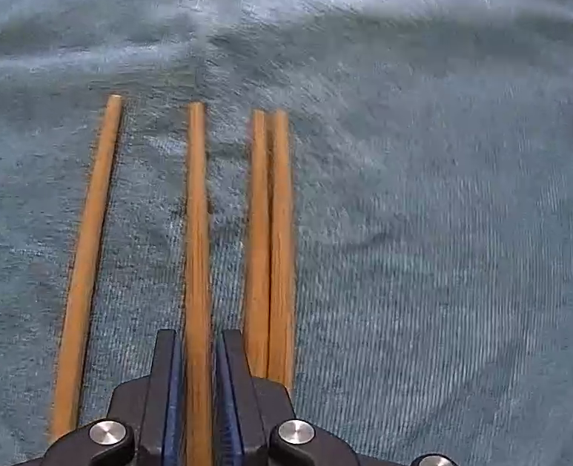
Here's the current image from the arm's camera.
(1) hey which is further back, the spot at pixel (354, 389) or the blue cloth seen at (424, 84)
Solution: It would be the blue cloth seen at (424, 84).
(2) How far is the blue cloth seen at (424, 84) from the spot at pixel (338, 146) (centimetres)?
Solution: Roughly 4 centimetres.
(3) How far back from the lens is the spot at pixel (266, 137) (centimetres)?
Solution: The camera is 14 centimetres from the spot at pixel (266, 137).
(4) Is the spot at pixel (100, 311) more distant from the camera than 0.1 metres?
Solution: yes
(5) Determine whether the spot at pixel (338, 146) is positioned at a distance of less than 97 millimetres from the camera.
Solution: no
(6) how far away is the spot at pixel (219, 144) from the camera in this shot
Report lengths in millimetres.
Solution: I'd say 145 millimetres.
